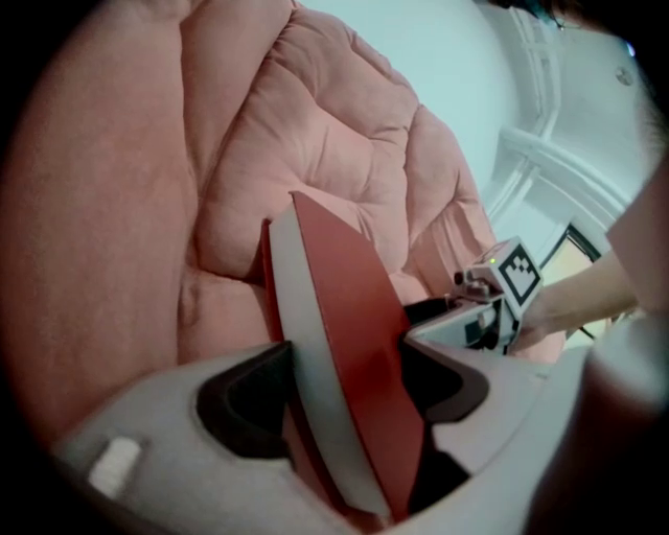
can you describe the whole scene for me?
a gripper in the foreground has a red, book-like object with a white edge between its black-tipped jaws, with a puffy pink padded seat behind it. on the right, a hand is by another device with a black and white square marker on it. the walls and ceiling in the background are pale.
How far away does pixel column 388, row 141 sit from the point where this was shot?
Approximately 26.4 cm
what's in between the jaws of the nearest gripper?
a red, book-like object with a white edge is between the jaws.
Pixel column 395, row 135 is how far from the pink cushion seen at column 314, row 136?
Approximately 20.1 cm
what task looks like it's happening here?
it looks like someone is using hand-held grippers to pick up or put down a red book-like object at a pink padded seat.
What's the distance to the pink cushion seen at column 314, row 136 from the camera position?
Approximately 17.8 cm
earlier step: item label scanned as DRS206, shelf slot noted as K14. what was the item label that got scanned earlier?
the item label scanned earlier was DRS206.
